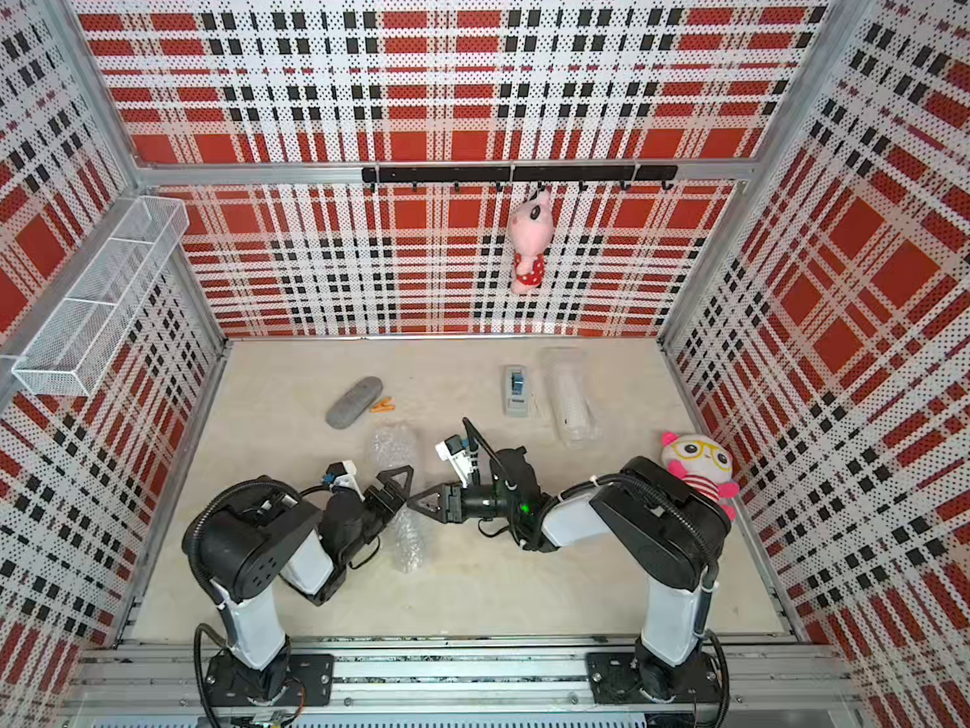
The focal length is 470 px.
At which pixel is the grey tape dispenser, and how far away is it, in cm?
(516, 379), 107.1 cm
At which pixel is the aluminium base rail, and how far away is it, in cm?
(149, 685), 75.8 cm
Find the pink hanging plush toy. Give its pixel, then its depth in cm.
(528, 232), 92.5 cm
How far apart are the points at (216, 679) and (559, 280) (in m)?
1.061
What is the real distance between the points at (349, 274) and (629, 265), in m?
0.664
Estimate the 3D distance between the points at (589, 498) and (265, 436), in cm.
73.3
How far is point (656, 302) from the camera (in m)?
1.197
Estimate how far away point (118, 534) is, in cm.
88.0
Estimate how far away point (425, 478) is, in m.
0.926
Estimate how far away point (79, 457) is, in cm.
78.4
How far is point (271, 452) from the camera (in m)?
1.040
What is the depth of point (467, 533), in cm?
90.8
